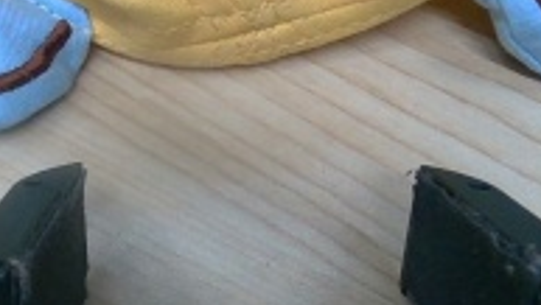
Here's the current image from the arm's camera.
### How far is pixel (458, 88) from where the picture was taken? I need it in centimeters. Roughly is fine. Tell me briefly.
Maybe 14cm.

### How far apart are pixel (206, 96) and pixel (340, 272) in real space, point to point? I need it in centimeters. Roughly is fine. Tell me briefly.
It comes to 5cm.

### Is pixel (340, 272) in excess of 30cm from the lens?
no

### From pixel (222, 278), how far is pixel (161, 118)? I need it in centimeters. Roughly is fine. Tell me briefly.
They're about 4cm apart.

